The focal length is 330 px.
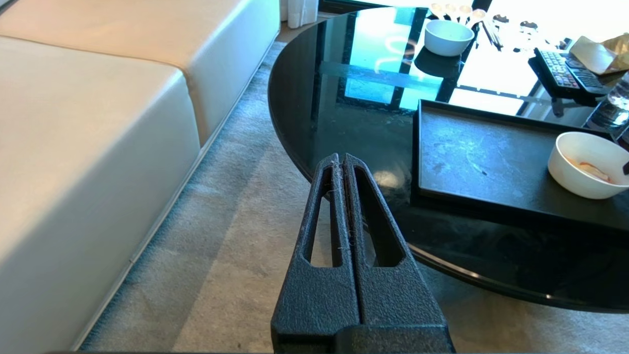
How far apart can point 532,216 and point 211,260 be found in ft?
2.428

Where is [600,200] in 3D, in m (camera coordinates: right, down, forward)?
(0.443, 0.037, 0.518)

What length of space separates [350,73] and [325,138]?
0.235 metres

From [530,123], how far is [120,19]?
3.404 feet

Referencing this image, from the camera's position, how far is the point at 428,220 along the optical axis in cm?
47.4

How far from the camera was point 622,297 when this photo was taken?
414 millimetres

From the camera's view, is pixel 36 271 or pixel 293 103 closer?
pixel 36 271

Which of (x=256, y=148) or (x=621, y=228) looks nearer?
(x=621, y=228)

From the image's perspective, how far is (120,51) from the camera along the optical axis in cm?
81.0

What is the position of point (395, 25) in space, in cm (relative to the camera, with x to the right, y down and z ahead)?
(22.9, -43.0, 95.6)

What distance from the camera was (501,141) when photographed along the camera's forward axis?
0.602m

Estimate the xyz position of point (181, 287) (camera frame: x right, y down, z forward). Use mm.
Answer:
(-337, 281, 838)

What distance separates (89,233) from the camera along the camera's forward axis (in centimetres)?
55.8

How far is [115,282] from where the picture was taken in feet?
2.210

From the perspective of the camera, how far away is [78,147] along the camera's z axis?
0.553 metres

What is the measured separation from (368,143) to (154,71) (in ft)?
1.672

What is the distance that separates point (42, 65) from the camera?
729mm

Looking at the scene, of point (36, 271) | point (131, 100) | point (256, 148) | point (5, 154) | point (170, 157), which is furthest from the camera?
point (256, 148)

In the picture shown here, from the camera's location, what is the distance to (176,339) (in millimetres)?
755

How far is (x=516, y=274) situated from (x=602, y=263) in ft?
0.422

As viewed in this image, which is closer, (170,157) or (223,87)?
(170,157)

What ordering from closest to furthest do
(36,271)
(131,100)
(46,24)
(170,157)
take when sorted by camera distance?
(36,271) < (131,100) < (170,157) < (46,24)

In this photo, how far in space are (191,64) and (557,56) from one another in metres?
0.911
